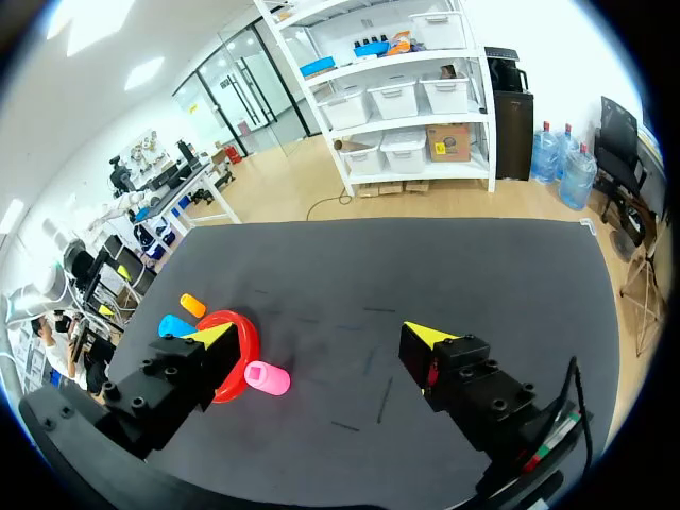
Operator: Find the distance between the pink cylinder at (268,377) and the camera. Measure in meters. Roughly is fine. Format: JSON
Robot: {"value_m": 0.23}
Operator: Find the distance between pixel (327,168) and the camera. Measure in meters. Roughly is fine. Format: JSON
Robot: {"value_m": 2.36}
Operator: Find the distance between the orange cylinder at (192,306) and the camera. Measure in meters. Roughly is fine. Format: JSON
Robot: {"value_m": 0.40}
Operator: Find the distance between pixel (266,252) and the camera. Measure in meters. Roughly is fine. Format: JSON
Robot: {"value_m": 0.48}
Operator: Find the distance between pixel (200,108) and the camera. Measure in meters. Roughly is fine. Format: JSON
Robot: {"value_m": 3.57}
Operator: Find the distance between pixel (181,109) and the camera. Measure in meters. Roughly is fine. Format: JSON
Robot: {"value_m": 3.61}
